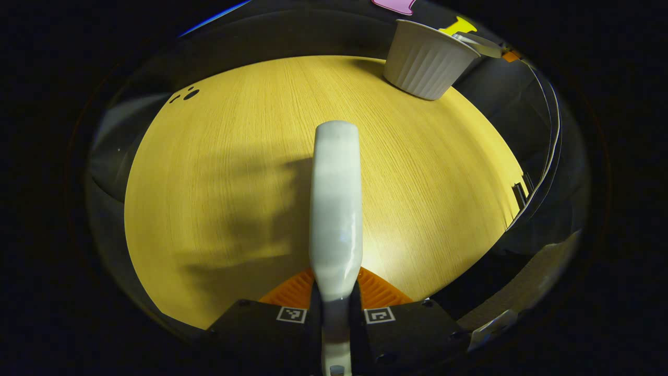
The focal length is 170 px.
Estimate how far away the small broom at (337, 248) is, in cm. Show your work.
Real span ≈ 3.0 cm
Endpoints: (309, 248), (362, 248)
Span in the image = 362 - 309 = 53 px
Distance from the camera = focal length · real span / span in the image = 170 · 3.0 / 53 = 9.6 cm
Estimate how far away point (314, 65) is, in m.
0.262
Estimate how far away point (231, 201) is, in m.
0.163
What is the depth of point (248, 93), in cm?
21.3
